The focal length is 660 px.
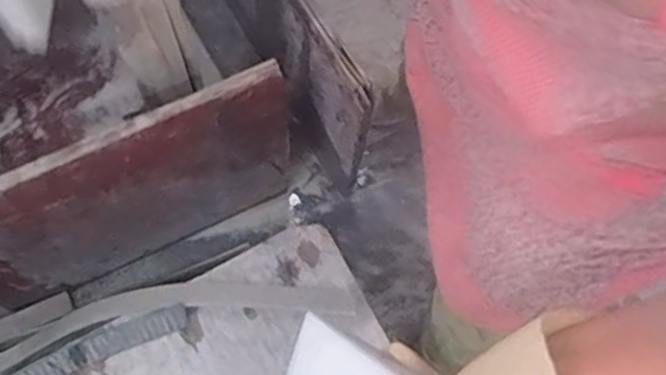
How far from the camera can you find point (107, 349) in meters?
0.833

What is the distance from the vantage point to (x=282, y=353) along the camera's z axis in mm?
852

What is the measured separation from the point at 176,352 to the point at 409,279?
42.7 cm

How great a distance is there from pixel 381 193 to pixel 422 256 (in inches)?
4.95

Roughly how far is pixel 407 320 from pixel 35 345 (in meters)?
0.568

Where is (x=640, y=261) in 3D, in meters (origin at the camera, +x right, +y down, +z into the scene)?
(0.206, 0.050, 0.470)

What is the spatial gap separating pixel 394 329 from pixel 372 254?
12.7 centimetres

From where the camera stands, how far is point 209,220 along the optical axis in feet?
3.566

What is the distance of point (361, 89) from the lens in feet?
2.697

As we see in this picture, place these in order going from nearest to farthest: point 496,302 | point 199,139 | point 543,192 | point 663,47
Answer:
point 663,47, point 543,192, point 496,302, point 199,139

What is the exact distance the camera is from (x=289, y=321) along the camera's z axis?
2.825ft

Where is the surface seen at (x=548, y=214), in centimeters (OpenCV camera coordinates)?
(15.7, 1.9, 50.4)

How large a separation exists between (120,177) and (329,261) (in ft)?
0.972

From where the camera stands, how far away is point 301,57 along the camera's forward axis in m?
0.958

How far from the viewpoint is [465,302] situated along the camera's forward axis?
65.7 centimetres

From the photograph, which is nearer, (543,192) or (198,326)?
(543,192)

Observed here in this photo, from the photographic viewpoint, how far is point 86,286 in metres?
1.015

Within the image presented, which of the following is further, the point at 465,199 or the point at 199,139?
the point at 199,139

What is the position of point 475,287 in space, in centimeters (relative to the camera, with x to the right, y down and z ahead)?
(13.2, 9.3, 63.7)

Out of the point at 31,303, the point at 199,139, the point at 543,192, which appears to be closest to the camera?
the point at 543,192

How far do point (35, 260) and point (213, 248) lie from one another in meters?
0.296

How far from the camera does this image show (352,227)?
3.720ft

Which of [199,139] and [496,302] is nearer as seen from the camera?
[496,302]
